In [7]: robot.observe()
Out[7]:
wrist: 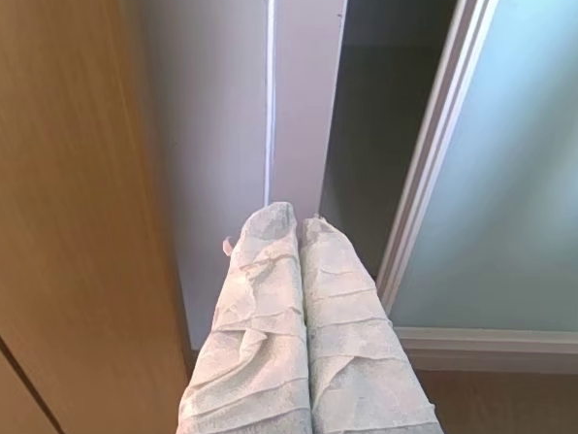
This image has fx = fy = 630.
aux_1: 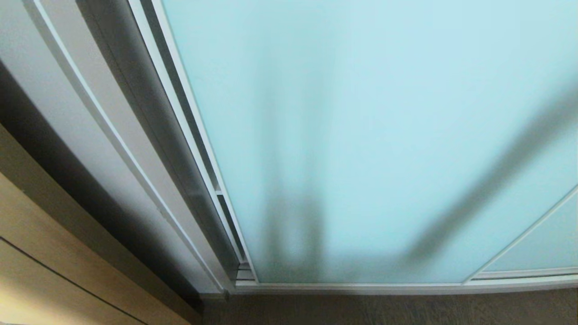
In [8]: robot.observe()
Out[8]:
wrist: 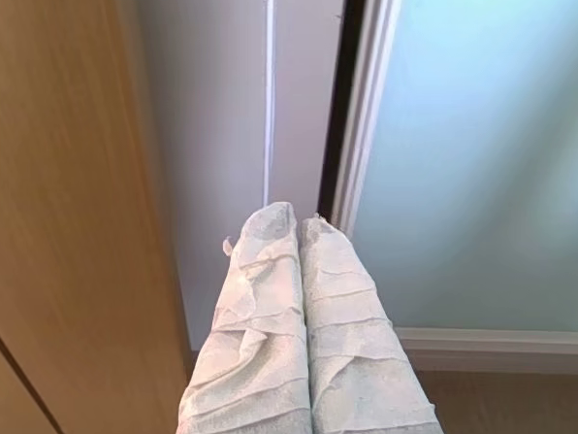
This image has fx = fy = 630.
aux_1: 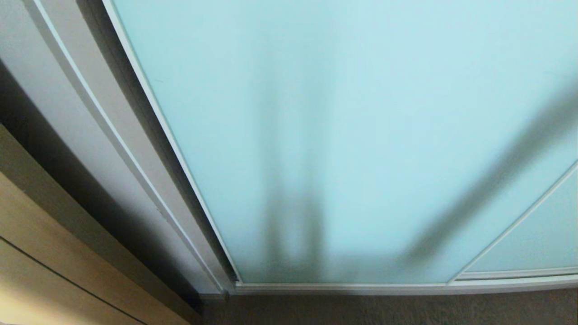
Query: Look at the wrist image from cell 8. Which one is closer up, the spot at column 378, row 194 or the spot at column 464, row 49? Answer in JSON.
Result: {"value": "spot at column 464, row 49"}
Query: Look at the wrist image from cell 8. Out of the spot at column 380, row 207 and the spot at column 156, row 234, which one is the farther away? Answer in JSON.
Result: {"value": "spot at column 380, row 207"}
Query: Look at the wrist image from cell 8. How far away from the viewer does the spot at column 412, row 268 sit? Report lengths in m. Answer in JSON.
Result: {"value_m": 0.714}
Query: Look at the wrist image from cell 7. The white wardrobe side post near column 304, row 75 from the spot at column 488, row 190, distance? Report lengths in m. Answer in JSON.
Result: {"value_m": 0.241}
